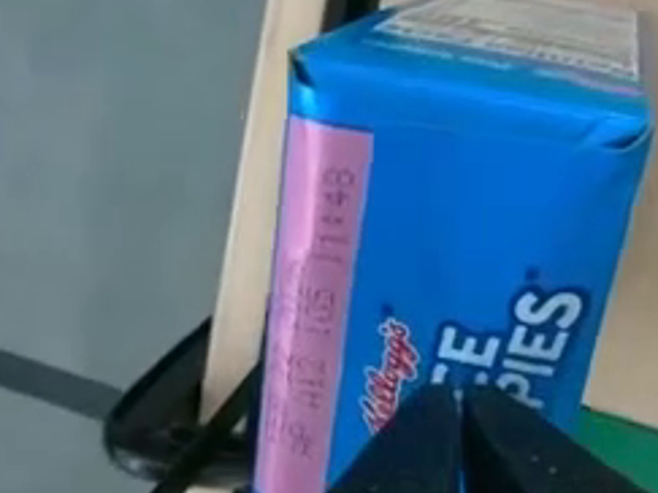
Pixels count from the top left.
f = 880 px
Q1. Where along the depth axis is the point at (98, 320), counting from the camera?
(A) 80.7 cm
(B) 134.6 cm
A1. B

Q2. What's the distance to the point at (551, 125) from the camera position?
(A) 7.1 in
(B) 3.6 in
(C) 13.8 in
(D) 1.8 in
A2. B

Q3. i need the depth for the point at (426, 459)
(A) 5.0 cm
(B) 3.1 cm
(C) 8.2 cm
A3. C

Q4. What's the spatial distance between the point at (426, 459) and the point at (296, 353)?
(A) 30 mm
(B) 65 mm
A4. A

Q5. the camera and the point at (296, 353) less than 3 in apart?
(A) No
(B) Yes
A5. A

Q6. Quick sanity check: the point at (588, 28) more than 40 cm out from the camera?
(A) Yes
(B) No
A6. B

